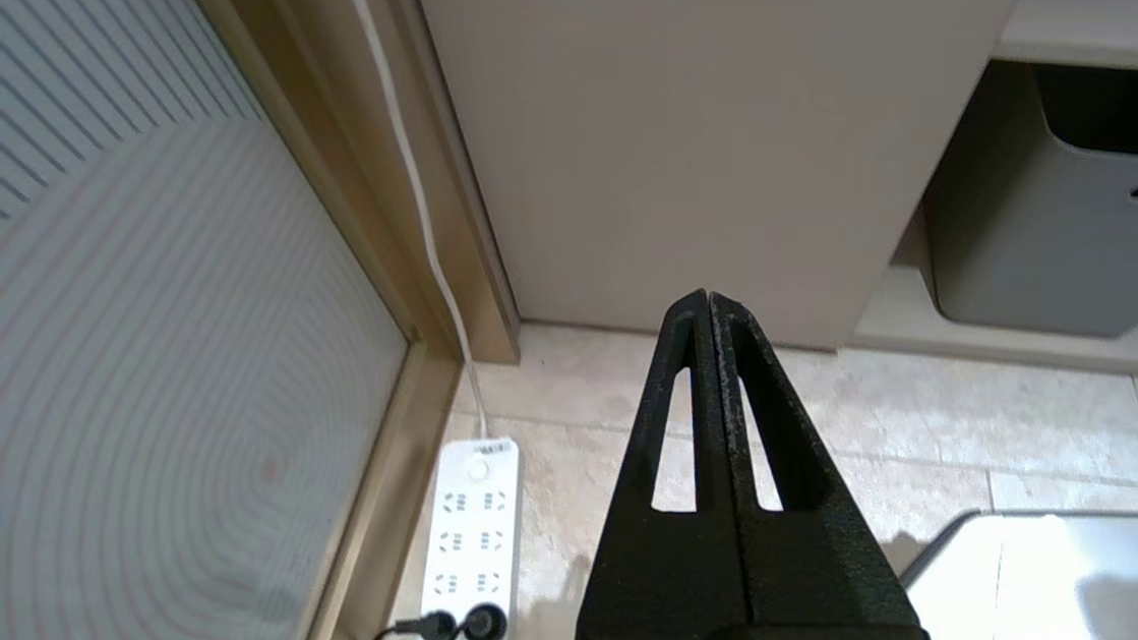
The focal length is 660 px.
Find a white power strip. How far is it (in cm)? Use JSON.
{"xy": [472, 559], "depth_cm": 66.4}
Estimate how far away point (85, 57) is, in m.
0.315
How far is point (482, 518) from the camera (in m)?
0.685
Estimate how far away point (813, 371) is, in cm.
80.5
